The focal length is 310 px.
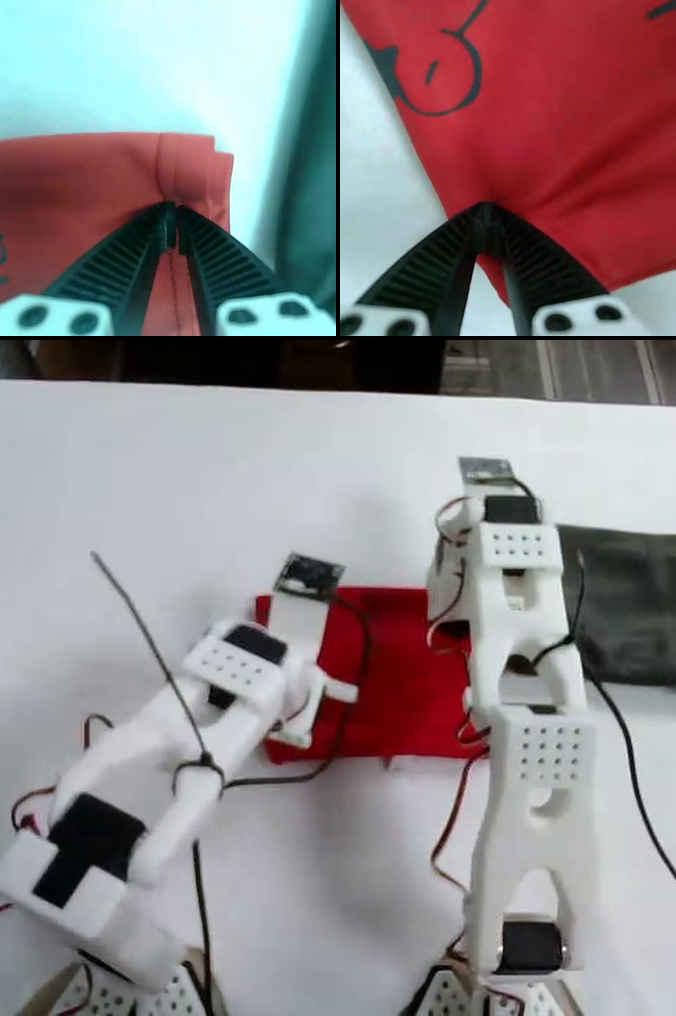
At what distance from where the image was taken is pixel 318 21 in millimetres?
95

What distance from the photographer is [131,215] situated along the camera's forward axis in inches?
4.90

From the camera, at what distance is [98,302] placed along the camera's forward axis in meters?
0.083

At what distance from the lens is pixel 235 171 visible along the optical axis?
0.386ft

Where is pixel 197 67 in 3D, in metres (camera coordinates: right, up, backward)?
(0.010, 0.034, -0.105)

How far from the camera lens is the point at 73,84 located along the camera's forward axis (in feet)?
0.370

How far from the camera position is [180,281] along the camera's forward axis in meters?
0.134

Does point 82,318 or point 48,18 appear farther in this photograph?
point 48,18

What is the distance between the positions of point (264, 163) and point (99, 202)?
0.209 ft

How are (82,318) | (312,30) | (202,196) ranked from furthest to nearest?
(202,196), (312,30), (82,318)

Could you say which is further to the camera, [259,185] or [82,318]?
[259,185]

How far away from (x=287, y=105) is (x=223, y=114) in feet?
0.072

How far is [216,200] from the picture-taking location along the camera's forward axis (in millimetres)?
119

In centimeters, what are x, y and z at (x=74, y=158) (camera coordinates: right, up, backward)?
(-3.3, 0.3, -11.4)

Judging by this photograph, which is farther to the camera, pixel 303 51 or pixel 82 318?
pixel 303 51

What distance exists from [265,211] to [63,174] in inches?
3.04

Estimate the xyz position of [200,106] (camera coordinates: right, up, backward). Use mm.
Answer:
(11, 21, -110)

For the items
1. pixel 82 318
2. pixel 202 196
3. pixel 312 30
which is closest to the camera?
pixel 82 318

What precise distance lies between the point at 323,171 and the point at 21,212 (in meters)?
0.111

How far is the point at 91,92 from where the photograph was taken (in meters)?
0.113

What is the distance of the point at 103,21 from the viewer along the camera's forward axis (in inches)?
4.08

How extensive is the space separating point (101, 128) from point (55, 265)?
5.8 cm

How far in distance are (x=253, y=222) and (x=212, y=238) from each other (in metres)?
0.027
